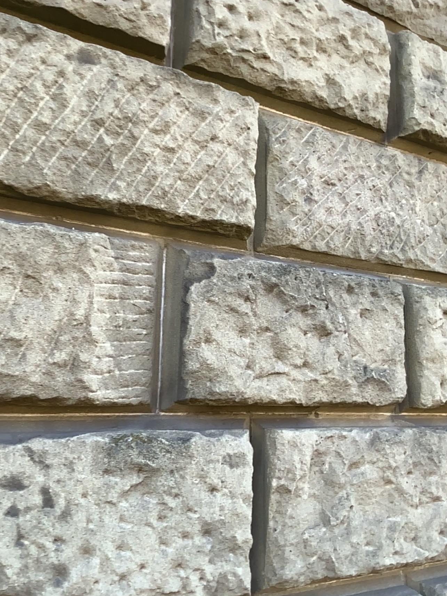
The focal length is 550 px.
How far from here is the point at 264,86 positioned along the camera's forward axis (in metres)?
1.79

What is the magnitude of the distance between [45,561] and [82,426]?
0.30 metres

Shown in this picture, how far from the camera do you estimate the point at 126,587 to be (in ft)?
4.28

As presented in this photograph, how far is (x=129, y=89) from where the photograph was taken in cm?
149

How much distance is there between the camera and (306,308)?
169cm

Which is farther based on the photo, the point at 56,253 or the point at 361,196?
the point at 361,196

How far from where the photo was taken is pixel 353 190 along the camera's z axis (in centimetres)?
193

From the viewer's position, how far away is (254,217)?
67.5 inches

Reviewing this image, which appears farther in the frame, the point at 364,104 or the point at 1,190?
the point at 364,104

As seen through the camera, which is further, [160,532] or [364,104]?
[364,104]

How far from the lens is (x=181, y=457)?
4.64 feet

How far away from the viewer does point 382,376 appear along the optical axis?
181cm

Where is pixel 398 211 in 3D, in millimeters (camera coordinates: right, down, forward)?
(643, -317, 2027)

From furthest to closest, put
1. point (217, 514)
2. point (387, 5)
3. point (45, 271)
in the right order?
point (387, 5) > point (217, 514) > point (45, 271)

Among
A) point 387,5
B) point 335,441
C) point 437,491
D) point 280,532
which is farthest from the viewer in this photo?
point 387,5

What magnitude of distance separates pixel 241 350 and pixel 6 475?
0.67 metres

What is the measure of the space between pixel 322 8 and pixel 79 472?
1689mm

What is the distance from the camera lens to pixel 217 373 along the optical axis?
1.50 meters

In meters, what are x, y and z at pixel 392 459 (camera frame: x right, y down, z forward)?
(0.54, 0.52, 1.77)

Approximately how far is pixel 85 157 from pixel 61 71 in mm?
225

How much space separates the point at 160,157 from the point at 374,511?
1238 mm

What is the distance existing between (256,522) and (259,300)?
2.05 ft

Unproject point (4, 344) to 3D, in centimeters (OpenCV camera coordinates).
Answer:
(-49, 11, 125)
